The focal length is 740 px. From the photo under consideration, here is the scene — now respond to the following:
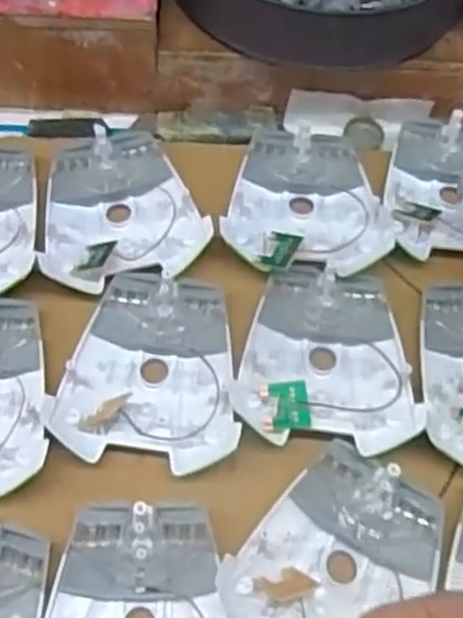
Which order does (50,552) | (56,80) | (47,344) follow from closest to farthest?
(50,552), (47,344), (56,80)

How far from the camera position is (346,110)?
51.4cm

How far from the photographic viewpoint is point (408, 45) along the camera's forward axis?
461mm

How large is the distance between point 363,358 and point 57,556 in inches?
7.69

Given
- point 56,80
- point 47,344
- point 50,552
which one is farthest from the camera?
point 56,80

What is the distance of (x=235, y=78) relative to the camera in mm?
488

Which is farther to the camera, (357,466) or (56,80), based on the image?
(56,80)

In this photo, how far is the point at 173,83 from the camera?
490mm

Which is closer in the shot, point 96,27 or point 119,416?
point 119,416

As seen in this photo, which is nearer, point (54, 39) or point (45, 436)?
point (45, 436)

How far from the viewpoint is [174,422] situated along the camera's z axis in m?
0.414

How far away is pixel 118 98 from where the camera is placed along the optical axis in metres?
0.506

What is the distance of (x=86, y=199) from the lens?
46.9 cm

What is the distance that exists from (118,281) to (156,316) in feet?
0.103

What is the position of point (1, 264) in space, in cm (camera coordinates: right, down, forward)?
(-13.8, -2.7, 44.2)

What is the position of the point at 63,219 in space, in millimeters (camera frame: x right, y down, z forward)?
(-106, -57, 462)

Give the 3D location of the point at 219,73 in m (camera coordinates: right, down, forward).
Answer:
(-0.008, -0.157, 0.485)

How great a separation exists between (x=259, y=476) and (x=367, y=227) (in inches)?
6.33

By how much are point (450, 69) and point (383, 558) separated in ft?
0.987

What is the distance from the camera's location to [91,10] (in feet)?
1.432

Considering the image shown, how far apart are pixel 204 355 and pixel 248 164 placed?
13.7 cm

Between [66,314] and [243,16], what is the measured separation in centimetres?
21.0

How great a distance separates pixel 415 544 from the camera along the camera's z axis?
1.296 ft
